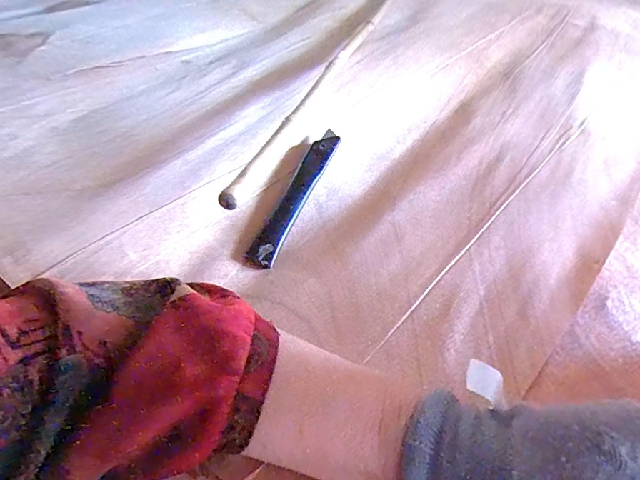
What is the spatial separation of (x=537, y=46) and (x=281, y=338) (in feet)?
1.978

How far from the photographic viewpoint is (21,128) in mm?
382

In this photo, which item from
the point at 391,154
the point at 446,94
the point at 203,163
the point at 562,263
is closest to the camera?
the point at 562,263

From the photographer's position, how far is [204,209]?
0.344 metres

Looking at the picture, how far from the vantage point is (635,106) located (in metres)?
0.447

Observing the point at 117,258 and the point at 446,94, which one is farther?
the point at 446,94

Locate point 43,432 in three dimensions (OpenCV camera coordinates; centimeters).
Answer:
(-12.5, 8.7, 18.3)

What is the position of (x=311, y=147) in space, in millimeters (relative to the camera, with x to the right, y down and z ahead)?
(-8, -92, 402)

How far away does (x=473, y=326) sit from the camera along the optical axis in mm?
262

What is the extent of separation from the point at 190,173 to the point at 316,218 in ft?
0.397

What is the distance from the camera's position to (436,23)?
0.621 m

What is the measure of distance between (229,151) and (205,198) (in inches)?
2.28

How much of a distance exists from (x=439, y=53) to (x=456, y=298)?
16.09 inches

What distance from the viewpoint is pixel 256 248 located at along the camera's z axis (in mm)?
332

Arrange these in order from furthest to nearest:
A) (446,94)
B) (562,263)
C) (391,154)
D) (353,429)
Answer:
(446,94) > (391,154) > (562,263) > (353,429)

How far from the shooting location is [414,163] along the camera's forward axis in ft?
1.338

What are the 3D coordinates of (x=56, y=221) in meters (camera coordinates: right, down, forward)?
(-0.204, -0.015, 0.314)

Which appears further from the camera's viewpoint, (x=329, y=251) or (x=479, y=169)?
(x=479, y=169)

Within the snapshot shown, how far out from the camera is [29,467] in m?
0.180

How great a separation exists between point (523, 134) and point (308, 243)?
0.841 ft

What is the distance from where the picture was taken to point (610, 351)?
0.243 meters

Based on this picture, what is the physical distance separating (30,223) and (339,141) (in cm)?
27.6

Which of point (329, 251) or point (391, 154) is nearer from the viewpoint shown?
point (329, 251)
